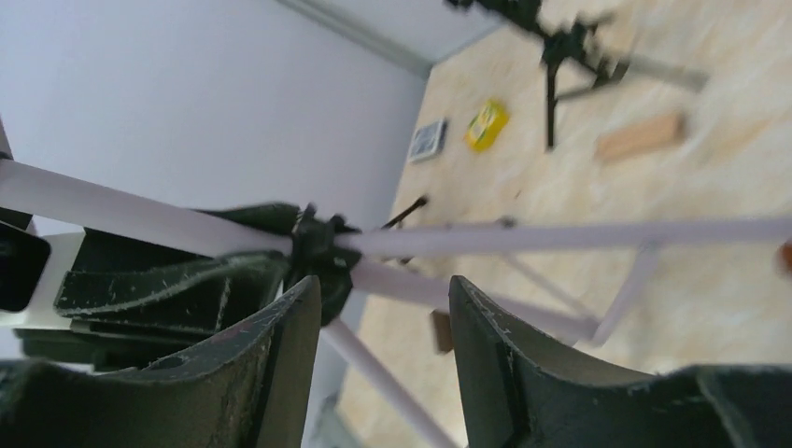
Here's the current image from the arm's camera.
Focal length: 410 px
Please estimate how far the small black tripod located at <570, 44> lies ahead of the gripper tips along its pointing axis. Answer in a sentence.
Looking down the gripper's axis, the fingertips are behind the small black tripod located at <570, 44> by 280 millimetres.

remaining TCP advance to the slanting leg located at <339, 336>? Answer in a sentence.
For the fingertips to be even with the slanting leg located at <339, 336>, the arm must advance 14 millimetres.

How far to the side of the end effector does the small black tripod located at <570, 44> lie? Answer in a sentence.
The arm's lateral step to align the jaws with the small black tripod located at <570, 44> is 162 millimetres to the right.

